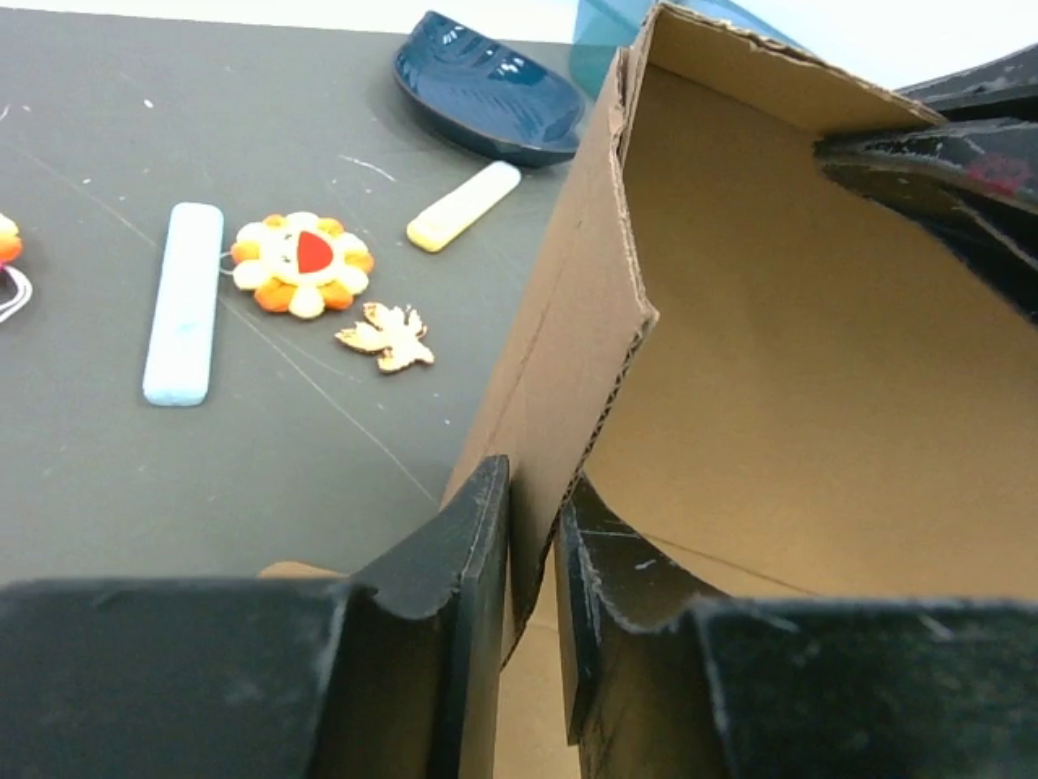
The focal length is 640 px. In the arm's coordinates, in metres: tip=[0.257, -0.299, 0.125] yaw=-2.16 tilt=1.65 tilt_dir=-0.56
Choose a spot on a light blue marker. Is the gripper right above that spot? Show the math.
Light blue marker: at (179, 364)
Where the gripper would land: (531, 472)
Gap right in the picture ≈ -0.122 m
Gap up in the picture ≈ 0.095 m
Picture right, in the arm's axes = (cos(yaw), sin(yaw)) = (cos(-2.16), sin(-2.16)) = (-0.556, -0.831)
Picture up, in the arm's axes = (-sin(yaw), cos(yaw)) = (0.831, -0.556)
Move = gap right × picture right + gap up × picture up = -0.122 × (-0.556, -0.831) + 0.095 × (0.831, -0.556) = (0.147, 0.049) m
New position = tip + move = (0.257, -0.299) + (0.147, 0.049) = (0.404, -0.250) m
Distance to move = √(0.147² + 0.049²) = 0.155 m
Lined up (within 0.02 m)? 0.155 ≥ 0.02, so no
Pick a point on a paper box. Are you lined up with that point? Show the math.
Paper box: at (772, 372)
Where the gripper would land: (531, 472)
Gap right in the picture ≈ 0.086 m
Gap up in the picture ≈ 0.064 m
Picture right, in the arm's axes = (cos(yaw), sin(yaw)) = (cos(-2.16), sin(-2.16)) = (-0.556, -0.831)
Picture up, in the arm's axes = (-sin(yaw), cos(yaw)) = (0.831, -0.556)
Move = gap right × picture right + gap up × picture up = 0.086 × (-0.556, -0.831) + 0.064 × (0.831, -0.556) = (0.005, -0.107) m
New position = tip + move = (0.257, -0.299) + (0.005, -0.107) = (0.262, -0.406) m
Distance to move = √(0.005² + (-0.107)²) = 0.107 m
Lined up (within 0.02 m)? 0.107 ≥ 0.02, so no
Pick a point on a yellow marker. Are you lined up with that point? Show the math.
Yellow marker: at (451, 215)
Where the gripper would land: (531, 472)
Gap right in the picture ≈ -0.026 m
Gap up in the picture ≈ 0.255 m
Picture right, in the arm's axes = (cos(yaw), sin(yaw)) = (cos(-2.16), sin(-2.16)) = (-0.556, -0.831)
Picture up, in the arm's axes = (-sin(yaw), cos(yaw)) = (0.831, -0.556)
Move = gap right × picture right + gap up × picture up = -0.026 × (-0.556, -0.831) + 0.255 × (0.831, -0.556) = (0.226, -0.120) m
New position = tip + move = (0.257, -0.299) + (0.226, -0.120) = (0.483, -0.419) m
Distance to move = √(0.226² + (-0.120)²) = 0.256 m
Lined up (within 0.02 m)? 0.256 ≥ 0.02, so no
